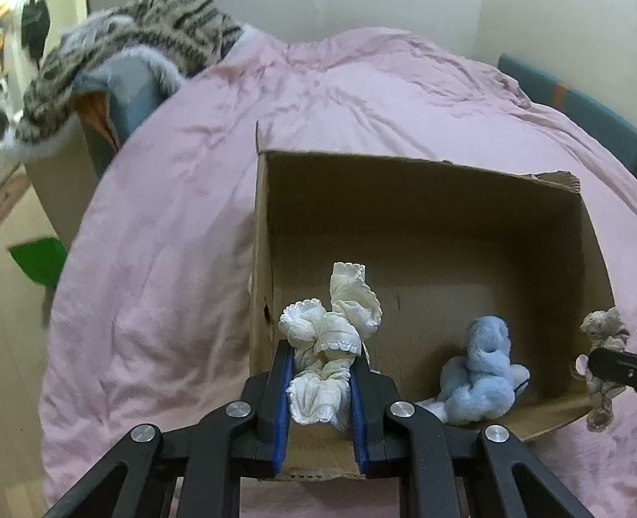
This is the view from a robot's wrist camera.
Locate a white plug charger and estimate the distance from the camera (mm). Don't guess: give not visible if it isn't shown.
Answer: not visible
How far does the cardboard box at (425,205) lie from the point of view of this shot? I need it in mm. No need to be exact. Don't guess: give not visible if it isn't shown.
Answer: roughly 242mm
